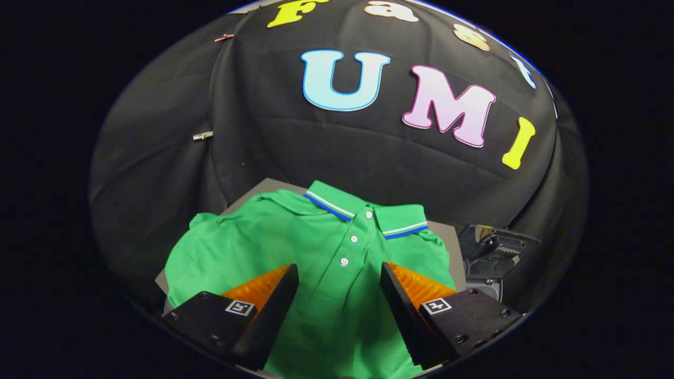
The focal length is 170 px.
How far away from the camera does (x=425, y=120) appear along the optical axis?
628 mm

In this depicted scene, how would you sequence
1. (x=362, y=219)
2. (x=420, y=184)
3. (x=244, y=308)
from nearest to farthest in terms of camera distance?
(x=244, y=308)
(x=362, y=219)
(x=420, y=184)

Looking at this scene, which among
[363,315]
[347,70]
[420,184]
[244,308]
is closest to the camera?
[244,308]

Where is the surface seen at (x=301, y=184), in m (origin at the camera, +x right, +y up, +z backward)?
(-0.240, 0.081, -0.999)

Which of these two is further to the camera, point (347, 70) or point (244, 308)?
point (347, 70)

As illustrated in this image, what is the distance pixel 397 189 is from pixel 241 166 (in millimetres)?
1018

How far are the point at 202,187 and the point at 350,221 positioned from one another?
3.832ft

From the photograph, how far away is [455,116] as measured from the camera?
1.860ft

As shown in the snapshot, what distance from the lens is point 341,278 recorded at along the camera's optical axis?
19.1 cm

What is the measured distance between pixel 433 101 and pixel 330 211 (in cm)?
69.7

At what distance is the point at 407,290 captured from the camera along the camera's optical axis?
3.81 inches

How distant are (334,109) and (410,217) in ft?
2.188

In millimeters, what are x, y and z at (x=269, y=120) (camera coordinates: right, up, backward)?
(-396, 475, -795)

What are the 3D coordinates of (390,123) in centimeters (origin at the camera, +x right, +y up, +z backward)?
(21.3, 37.0, -68.0)

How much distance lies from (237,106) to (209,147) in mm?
383

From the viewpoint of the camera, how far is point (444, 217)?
89.0cm

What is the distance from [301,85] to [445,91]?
2.162ft

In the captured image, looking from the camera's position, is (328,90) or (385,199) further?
(385,199)

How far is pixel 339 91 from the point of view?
63.7 cm

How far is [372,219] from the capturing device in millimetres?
290

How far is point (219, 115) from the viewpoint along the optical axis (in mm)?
794

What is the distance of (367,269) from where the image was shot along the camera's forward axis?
20.8 cm

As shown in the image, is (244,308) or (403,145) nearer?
(244,308)
